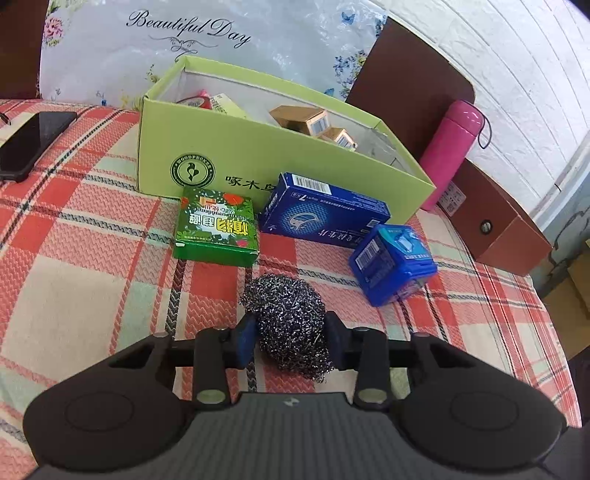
### Depth to point (146, 61), please.
265 mm.

### What depth would a depth sensor at the camera report for point (141, 271)?
164 mm.

### Checking: how far is point (124, 295) from my camera right now?
148 mm.

### How far is point (216, 381) from where the picture was taken?
67 mm.

